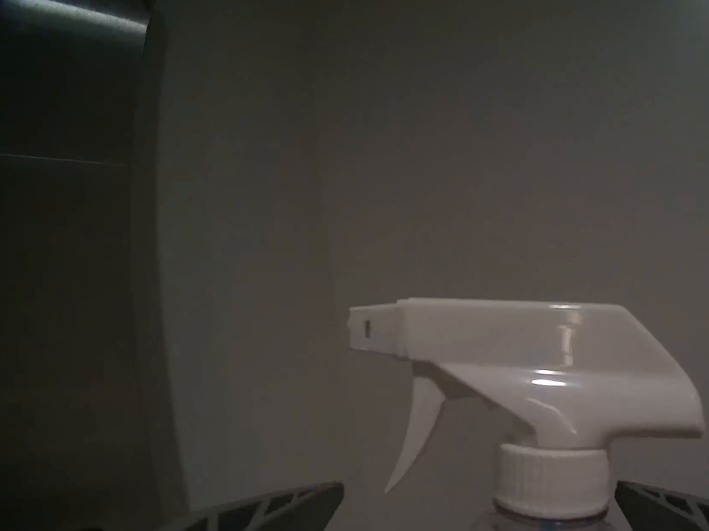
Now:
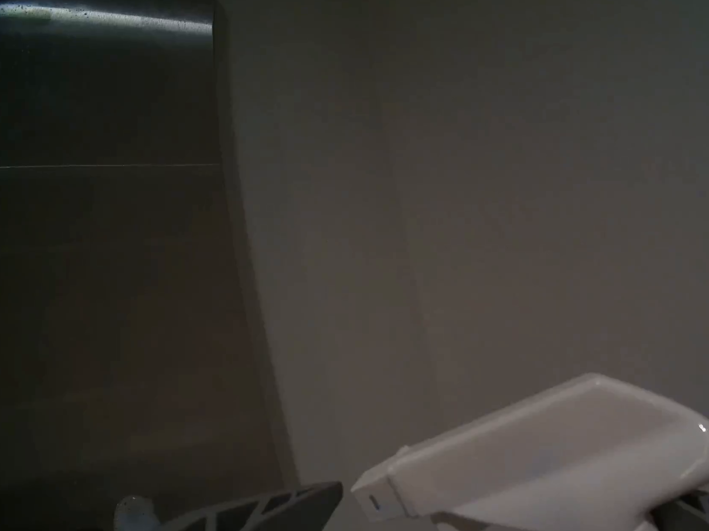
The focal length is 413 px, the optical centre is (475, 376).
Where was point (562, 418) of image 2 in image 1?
moved
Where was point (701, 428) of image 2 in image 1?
moved
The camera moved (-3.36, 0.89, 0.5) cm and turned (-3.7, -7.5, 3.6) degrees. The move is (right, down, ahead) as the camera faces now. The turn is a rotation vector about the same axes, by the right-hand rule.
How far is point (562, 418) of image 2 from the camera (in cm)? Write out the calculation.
In image 1: it moved, so can't triangulate
Depth by eye: about 9.4 cm
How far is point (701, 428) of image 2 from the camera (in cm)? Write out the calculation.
In image 1: it moved, so can't triangulate
Depth by eye: about 8.9 cm
